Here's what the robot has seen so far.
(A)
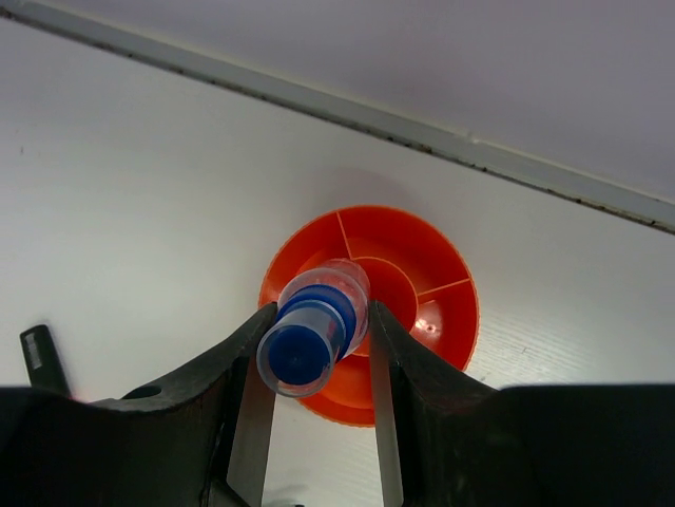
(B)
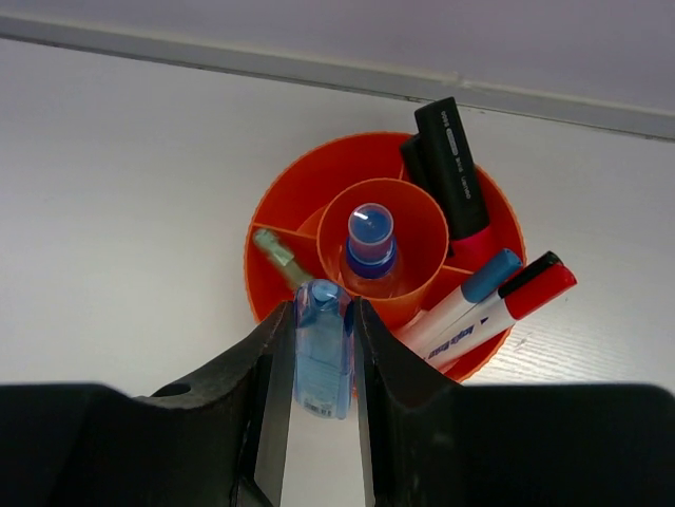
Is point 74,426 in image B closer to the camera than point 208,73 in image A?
yes
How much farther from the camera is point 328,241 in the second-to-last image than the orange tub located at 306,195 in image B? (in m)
0.053
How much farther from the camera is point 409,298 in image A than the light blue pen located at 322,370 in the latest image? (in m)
0.096
